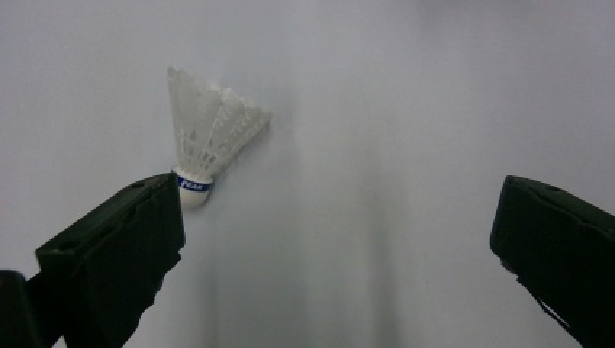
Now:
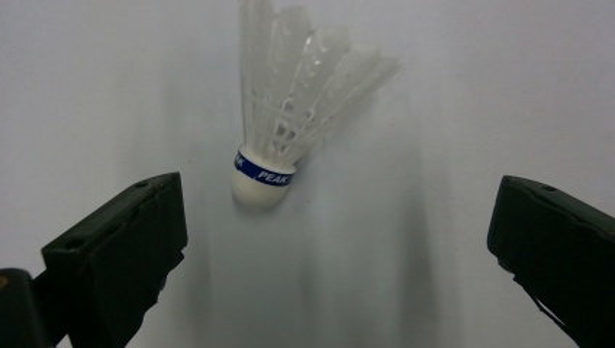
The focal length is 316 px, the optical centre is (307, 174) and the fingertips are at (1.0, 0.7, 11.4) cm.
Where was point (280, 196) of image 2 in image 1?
[203, 199]
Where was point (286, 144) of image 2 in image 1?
[208, 165]
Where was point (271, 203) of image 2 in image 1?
[196, 205]
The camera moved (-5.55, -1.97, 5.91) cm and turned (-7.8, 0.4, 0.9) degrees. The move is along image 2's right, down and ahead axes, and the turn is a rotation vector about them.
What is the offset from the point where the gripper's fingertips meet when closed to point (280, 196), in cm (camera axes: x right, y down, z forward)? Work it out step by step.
In image 1: (203, 199)
Lens distortion: small
With the camera's turn undone = (203, 199) rotated by (7.8, -0.4, -0.9) degrees = (201, 158)
Parallax in x = 201 - 280 = -79 px
Pixels from centre = 201 - 307 = -106 px
Depth = (focal length * move right - pixels from centre * move ahead) / parallax = (316 * (-5.55) - (-106) * 5.91) / (-79) = (-1753.8 - (-626.46)) / (-79) = -1127.34 / (-79) = 14.3 cm
Right of the camera = (x - centre x) * depth / focal length = (280 - 307) * 14.3 / 316 = -1.2 cm
Down from the camera = (y - centre y) * depth / focal length = (196 - 174) * 14.3 / 316 = 1.0 cm
Offset = (right, down, depth) - fingertips = (-1.2, 1.0, 14.3) - (1.0, 0.7, 11.4) = (-2.2, 0.3, 2.9) cm
Between the fingers? no
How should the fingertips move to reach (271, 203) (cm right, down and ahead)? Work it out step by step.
In image 1: (196, 205)
Lens distortion: small
With the camera's turn undone = (196, 205) rotated by (7.8, -0.4, -0.9) degrees = (194, 164)
Parallax in x = 194 - 271 = -77 px
Pixels from centre = 194 - 307 = -113 px
Depth = (focal length * move right - pixels from centre * move ahead) / parallax = (316 * (-5.55) - (-113) * 5.91) / (-77) = (-1753.8 - (-667.83)) / (-77) = -1085.97 / (-77) = 14.1 cm
Right of the camera = (x - centre x) * depth / focal length = (271 - 307) * 14.1 / 316 = -1.6 cm
Down from the camera = (y - centre y) * depth / focal length = (203 - 174) * 14.1 / 316 = 1.3 cm
Offset = (right, down, depth) - fingertips = (-1.6, 1.3, 14.1) - (1.0, 0.7, 11.4) = (-2.6, 0.6, 2.7) cm
Between the fingers? no
